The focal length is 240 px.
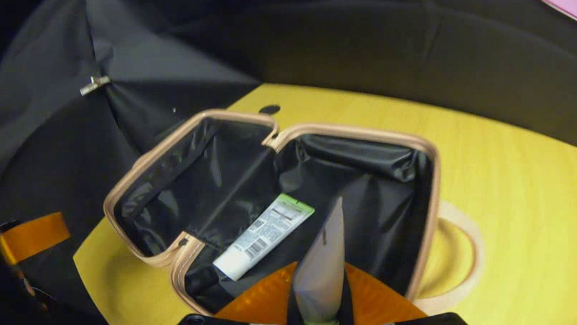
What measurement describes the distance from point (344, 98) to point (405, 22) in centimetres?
25.6

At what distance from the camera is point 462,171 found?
0.953 feet

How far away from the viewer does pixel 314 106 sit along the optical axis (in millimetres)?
514

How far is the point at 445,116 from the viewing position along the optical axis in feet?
1.274

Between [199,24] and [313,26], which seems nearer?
[313,26]

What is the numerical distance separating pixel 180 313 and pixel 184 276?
10.6 centimetres

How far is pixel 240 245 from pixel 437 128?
1.330 ft

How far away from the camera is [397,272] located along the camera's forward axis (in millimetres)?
182

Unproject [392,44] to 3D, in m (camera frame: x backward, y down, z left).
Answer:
(-0.328, -0.240, -0.176)

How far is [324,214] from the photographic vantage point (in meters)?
0.291

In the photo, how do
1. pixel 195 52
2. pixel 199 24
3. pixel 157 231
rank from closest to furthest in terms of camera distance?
pixel 157 231 < pixel 199 24 < pixel 195 52

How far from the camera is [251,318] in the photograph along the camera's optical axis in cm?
7.0

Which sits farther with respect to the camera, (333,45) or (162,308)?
(333,45)

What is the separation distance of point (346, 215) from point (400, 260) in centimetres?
10.1

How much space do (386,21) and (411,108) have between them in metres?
0.221

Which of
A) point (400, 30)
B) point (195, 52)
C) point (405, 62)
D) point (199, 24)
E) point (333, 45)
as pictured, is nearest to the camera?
point (400, 30)

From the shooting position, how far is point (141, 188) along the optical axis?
33.6cm

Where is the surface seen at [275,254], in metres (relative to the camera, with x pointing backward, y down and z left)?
(-0.256, 0.125, 0.018)

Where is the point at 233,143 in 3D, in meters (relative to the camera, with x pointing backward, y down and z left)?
(-0.365, -0.035, 0.089)

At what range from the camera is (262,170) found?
11.93 inches

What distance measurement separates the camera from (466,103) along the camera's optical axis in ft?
1.138

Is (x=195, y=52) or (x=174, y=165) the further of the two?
(x=195, y=52)

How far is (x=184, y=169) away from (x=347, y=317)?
35.5 centimetres
